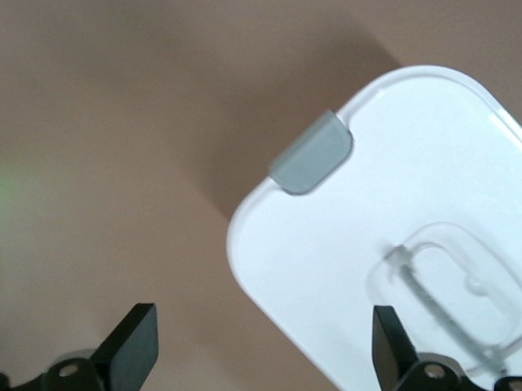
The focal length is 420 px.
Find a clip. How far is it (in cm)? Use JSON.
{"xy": [312, 151], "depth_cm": 30.2}
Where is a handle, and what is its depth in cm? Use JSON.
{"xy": [458, 289], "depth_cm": 31.9}
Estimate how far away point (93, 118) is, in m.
0.49
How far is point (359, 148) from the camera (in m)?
0.30
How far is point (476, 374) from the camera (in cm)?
33.3
